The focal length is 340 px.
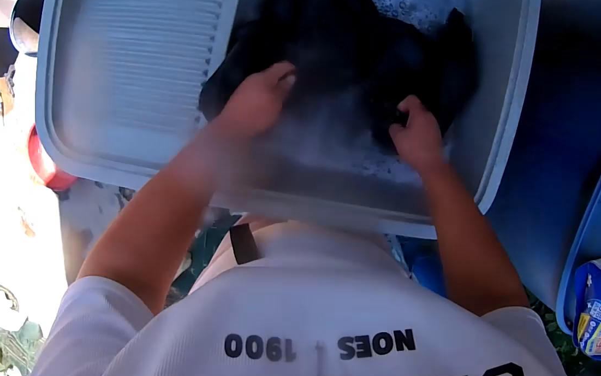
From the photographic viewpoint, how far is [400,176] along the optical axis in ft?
2.094

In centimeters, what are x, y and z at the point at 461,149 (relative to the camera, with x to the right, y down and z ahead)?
(30.3, -6.9, 57.8)

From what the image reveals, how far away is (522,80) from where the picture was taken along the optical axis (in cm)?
44.1

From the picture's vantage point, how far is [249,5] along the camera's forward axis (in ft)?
1.763

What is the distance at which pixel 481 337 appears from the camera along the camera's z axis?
205 millimetres

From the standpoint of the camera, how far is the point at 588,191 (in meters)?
0.438

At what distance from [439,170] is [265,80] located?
273mm

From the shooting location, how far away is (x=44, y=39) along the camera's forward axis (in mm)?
389

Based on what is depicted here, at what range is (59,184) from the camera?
1.346m

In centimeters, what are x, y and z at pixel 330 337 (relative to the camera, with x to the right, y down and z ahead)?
(2.2, 11.0, 22.9)

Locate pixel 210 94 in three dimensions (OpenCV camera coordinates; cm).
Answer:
(-12.4, -12.8, 44.1)

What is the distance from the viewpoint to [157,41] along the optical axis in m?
0.452

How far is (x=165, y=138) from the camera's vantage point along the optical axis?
19.87 inches
